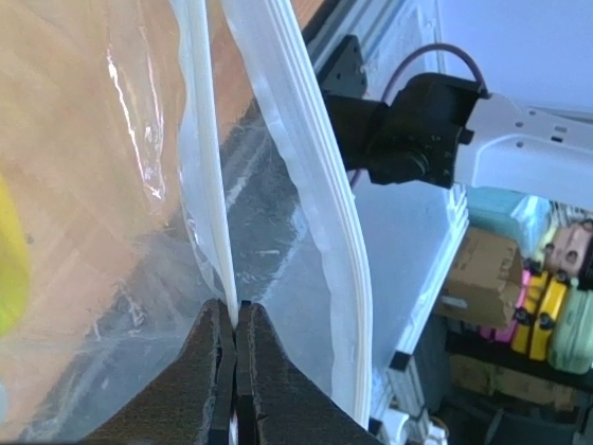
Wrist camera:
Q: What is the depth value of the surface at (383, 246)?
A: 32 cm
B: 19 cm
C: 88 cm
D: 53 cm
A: C
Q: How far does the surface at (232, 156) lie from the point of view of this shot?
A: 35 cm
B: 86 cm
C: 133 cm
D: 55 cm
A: D
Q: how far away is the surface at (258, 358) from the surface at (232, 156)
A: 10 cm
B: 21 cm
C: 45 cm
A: C
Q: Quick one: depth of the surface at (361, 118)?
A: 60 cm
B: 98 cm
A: A
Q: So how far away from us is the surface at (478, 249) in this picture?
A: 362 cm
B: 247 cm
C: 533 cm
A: A
